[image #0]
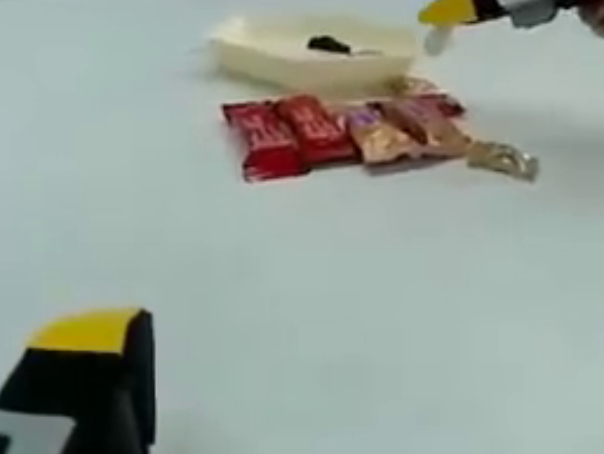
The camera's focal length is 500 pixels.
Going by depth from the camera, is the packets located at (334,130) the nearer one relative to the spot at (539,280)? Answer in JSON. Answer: {"value": false}
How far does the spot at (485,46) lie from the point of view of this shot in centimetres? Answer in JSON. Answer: {"value_cm": 61.3}
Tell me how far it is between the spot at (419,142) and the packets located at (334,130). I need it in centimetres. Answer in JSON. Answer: {"value_cm": 5.5}
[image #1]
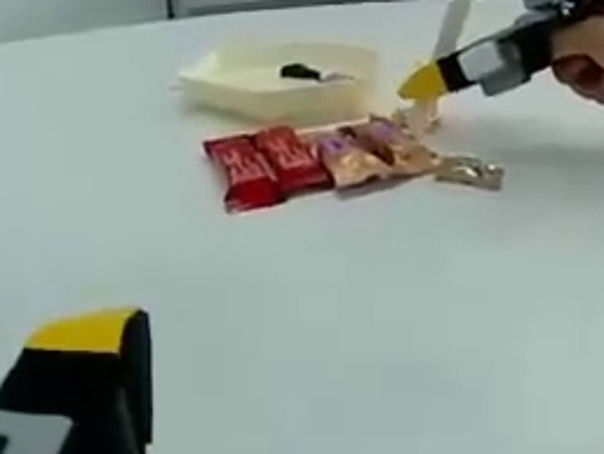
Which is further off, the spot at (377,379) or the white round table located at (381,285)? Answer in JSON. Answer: {"value": "white round table located at (381,285)"}
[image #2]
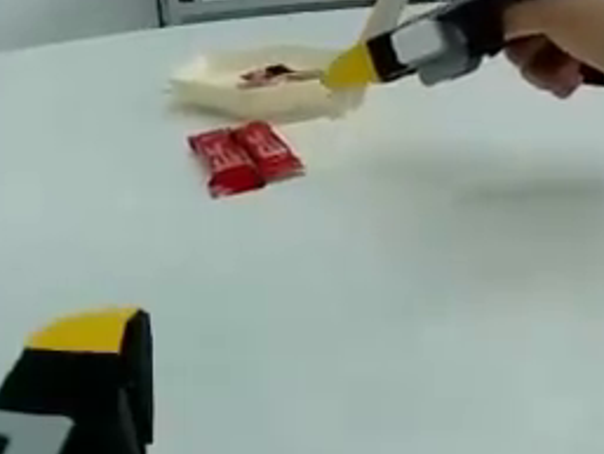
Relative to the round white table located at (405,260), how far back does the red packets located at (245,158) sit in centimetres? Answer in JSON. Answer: {"value_cm": 9.8}
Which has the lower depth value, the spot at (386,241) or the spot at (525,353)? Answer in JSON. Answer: {"value": "spot at (525,353)"}
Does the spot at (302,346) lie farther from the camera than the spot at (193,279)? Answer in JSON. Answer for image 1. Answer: {"value": false}
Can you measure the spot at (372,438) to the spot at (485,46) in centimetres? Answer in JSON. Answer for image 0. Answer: {"value_cm": 60.9}
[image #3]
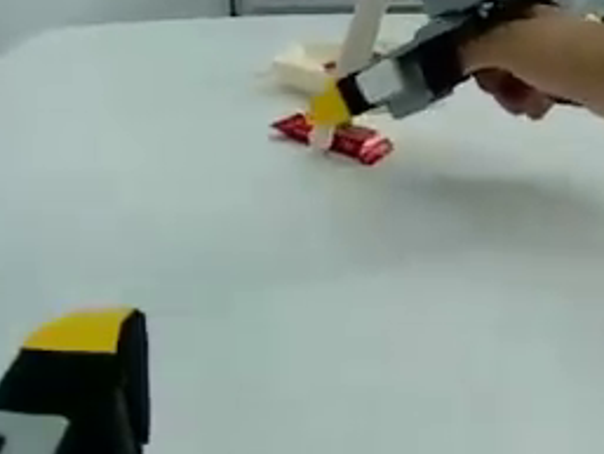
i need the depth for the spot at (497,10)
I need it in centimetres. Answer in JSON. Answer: {"value_cm": 26.6}
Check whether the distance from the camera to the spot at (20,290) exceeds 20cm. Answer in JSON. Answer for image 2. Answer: {"value": true}
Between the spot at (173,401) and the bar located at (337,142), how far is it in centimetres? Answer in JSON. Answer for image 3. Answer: {"value_cm": 26.2}
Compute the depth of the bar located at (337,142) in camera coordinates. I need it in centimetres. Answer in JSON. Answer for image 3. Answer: {"value_cm": 39.5}
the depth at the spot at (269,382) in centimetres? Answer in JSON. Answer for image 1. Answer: {"value_cm": 20.2}
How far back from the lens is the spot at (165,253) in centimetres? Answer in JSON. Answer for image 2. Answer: {"value_cm": 29.9}
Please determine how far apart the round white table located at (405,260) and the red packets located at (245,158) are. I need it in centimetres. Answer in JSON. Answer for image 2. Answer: {"value_cm": 15.6}
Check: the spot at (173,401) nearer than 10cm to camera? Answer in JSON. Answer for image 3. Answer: {"value": false}
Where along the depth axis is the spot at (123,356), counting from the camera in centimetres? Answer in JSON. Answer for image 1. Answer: {"value_cm": 10.0}
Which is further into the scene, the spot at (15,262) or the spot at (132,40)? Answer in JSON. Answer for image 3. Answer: {"value": "spot at (132,40)"}
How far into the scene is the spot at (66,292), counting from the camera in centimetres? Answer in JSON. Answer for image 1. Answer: {"value_cm": 25.4}
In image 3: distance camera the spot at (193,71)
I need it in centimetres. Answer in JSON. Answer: {"value_cm": 66.8}
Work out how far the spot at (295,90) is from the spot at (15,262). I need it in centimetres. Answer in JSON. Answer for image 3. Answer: {"value_cm": 39.9}
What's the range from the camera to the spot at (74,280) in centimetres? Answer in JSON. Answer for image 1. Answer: {"value_cm": 26.3}
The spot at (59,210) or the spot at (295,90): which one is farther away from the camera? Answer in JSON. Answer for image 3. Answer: {"value": "spot at (295,90)"}
